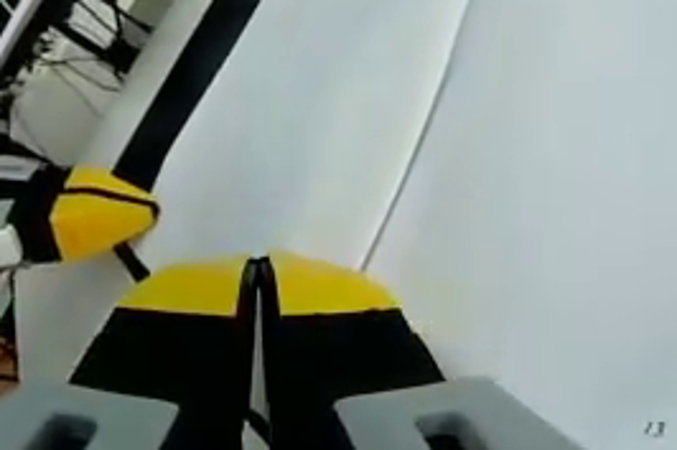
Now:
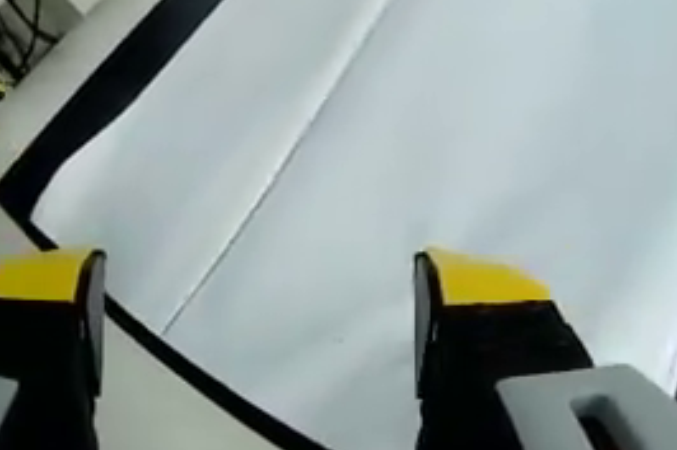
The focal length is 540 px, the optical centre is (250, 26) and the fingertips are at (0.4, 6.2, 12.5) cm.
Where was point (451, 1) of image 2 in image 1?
out of view
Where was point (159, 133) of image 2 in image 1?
[271, 74]
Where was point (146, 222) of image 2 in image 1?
[272, 187]
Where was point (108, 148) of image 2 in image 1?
[211, 115]
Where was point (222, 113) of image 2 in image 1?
[352, 16]
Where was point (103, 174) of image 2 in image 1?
[207, 145]
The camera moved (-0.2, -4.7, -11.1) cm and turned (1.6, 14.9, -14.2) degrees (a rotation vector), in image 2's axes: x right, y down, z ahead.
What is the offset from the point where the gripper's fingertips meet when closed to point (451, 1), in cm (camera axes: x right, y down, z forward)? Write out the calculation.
In image 1: out of view, so can't triangulate
Depth ≈ 27.2 cm
Right of the camera ≈ 10.7 cm
Down from the camera ≈ -1.4 cm
From the fingertips = (right, down, depth) - fingertips = (10.7, -1.4, 27.2) - (0.4, 6.2, 12.5) = (10.3, -7.6, 14.7) cm
If I closed now, would that point be between the fingertips? no
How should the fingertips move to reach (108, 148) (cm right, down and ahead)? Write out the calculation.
In image 1: (211, 115)
Lens distortion: small
Without the rotation = (211, 115) rotated by (-1.6, -14.9, 14.2) degrees = (40, 105)
Shift in x = 40 - 108 = -68 px
Pixels from centre = 40 - 250 = -210 px
Depth = (focal length × move right - pixels from centre × move ahead) / shift = (540 × (-0.2) - (-210) × (-11.1)) / (-68) = (-108 - 2331) / (-68) = -2439 / (-68) = 35.9 cm
Right of the camera ≈ -9.8 cm
Down from the camera ≈ 8.5 cm
From the fingertips = (right, down, depth) - fingertips = (-9.8, 8.5, 35.9) - (0.4, 6.2, 12.5) = (-10.2, 2.3, 23.4) cm
If I closed now, would that point be between the fingertips? no
